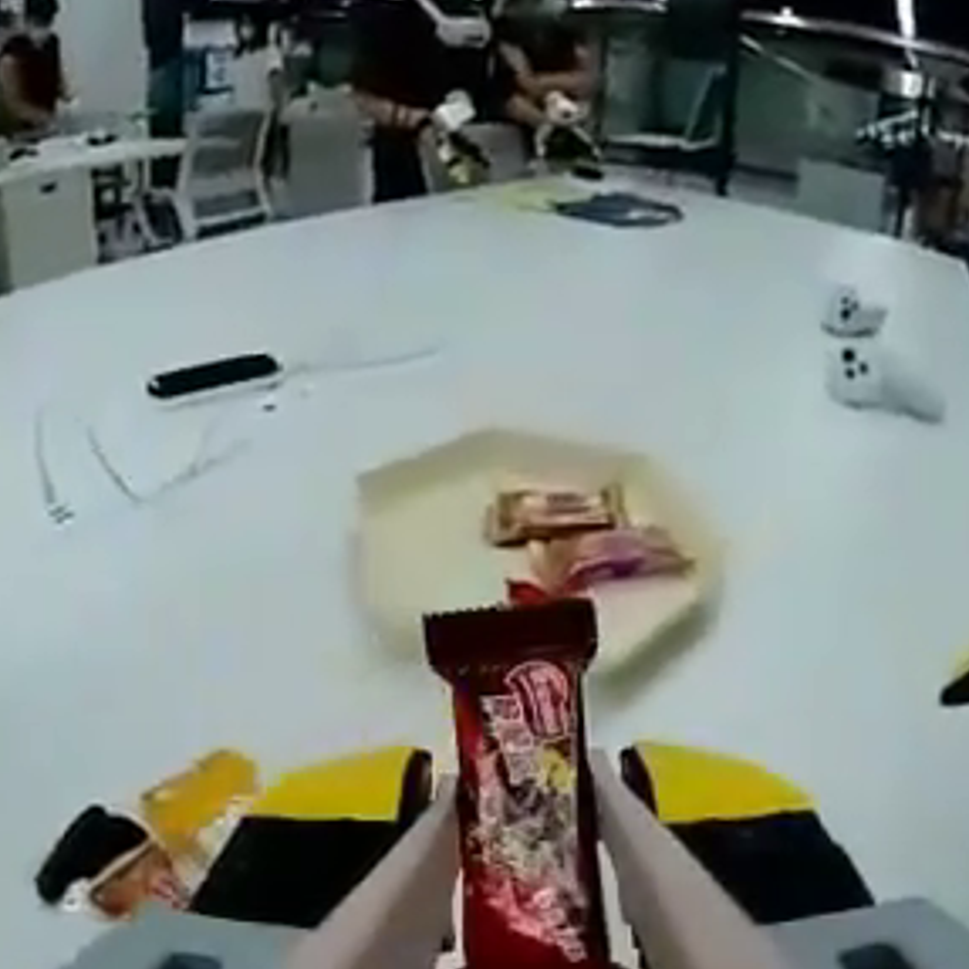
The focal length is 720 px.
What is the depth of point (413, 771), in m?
0.09
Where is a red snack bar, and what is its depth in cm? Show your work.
Pixel: (521, 514)
Edges: (486, 521), (623, 503)
Apparent size = √((623 - 486)² + (521 - 503)²) = 138 px
Real size ≈ 8.2 cm
Distance = focal length × real size / apparent size = 720 × 8.2 / 138 = 42.8 cm
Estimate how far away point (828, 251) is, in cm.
137.4
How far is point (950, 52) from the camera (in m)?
4.29
